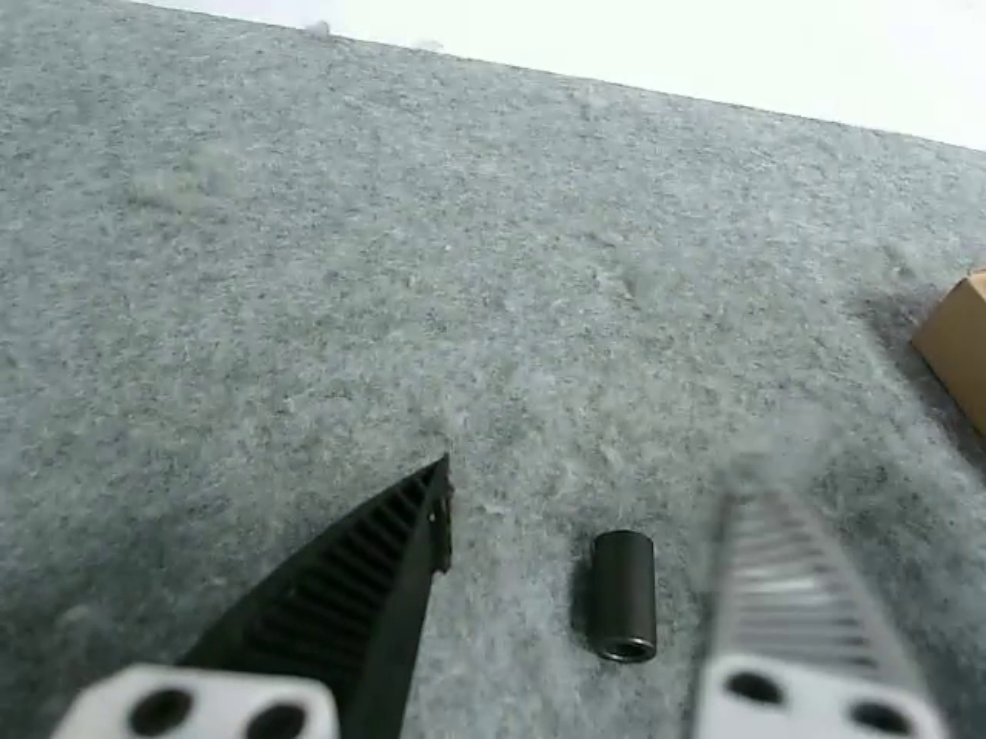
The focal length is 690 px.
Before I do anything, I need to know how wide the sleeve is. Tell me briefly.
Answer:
It measures about 0.018 metres.
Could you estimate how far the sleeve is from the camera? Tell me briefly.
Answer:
Roughly 0.190 metres from the viewpoint.
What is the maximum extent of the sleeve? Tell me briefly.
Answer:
around 0.036 metres
